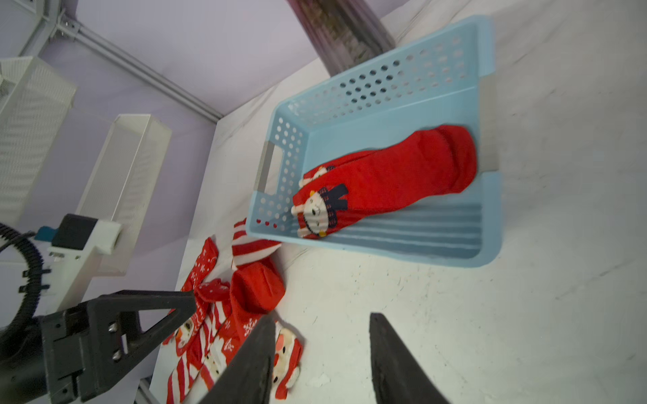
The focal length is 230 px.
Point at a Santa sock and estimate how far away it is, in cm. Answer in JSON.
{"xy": [428, 166], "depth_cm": 27.0}
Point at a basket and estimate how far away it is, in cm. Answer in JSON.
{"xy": [425, 86], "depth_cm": 28.9}
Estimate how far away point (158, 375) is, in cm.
54.1
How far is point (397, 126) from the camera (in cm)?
32.1
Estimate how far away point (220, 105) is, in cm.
73.8
